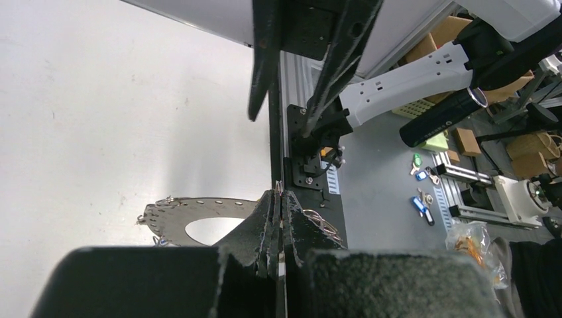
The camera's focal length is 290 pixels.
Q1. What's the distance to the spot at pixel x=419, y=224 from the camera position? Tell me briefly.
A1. The estimated depth of the spot at pixel x=419, y=224 from the camera is 69.1 cm.

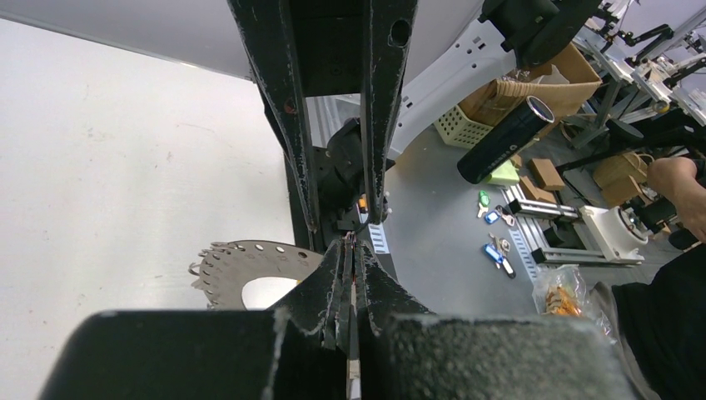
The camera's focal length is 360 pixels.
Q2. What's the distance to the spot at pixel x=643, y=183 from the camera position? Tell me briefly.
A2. The estimated depth of the spot at pixel x=643, y=183 from the camera is 325.5 cm.

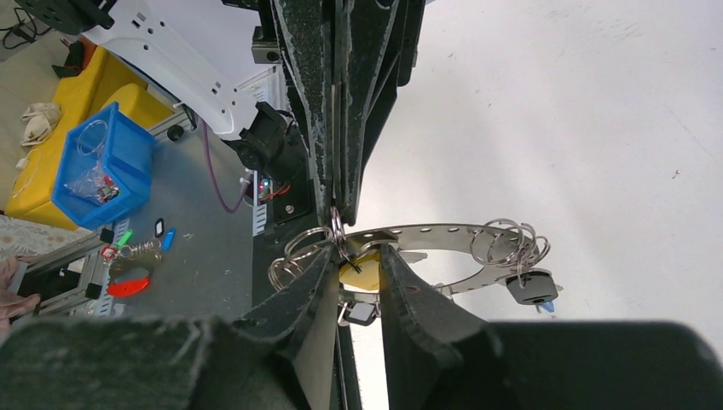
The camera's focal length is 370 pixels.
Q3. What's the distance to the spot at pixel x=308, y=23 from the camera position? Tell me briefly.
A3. The estimated depth of the spot at pixel x=308, y=23 from the camera is 12.3 cm.

